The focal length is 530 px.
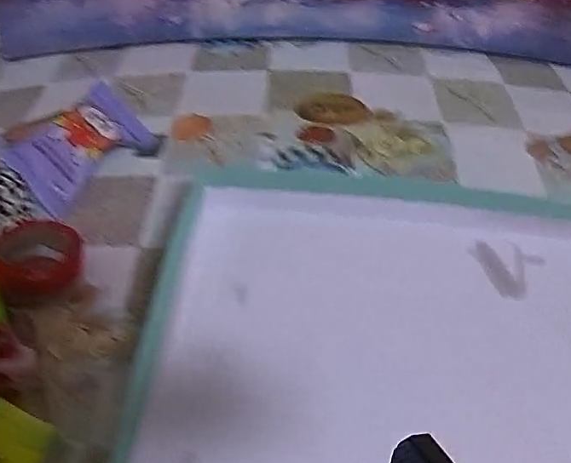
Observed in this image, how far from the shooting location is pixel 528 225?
11.81 inches

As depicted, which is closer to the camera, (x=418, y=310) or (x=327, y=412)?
(x=327, y=412)

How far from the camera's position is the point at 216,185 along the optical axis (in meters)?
0.302

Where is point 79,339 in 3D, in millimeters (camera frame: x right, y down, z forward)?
(-110, 58, 263)

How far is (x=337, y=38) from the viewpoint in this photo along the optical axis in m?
0.448

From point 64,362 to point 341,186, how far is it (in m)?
0.182

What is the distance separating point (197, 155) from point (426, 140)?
16.1 cm

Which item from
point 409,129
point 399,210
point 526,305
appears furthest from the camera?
point 409,129

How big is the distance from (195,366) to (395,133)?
8.50 inches

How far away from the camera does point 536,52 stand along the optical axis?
1.419ft

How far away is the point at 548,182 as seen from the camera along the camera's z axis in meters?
0.336

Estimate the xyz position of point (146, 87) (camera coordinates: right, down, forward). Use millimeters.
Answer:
(-110, -121, 410)

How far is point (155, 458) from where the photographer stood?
21.9 cm

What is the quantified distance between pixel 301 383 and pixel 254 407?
0.025 m

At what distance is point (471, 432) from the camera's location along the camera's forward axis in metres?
0.228

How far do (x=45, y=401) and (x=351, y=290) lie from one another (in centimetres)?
17.2

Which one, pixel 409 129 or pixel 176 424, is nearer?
pixel 176 424

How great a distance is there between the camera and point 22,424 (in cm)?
20.8

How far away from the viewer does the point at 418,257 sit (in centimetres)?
29.2

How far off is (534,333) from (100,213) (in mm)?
272

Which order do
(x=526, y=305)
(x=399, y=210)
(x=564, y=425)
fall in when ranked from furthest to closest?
1. (x=399, y=210)
2. (x=526, y=305)
3. (x=564, y=425)

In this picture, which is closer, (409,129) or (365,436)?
(365,436)

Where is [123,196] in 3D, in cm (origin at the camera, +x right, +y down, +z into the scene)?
(-10.5, -2.4, 33.1)
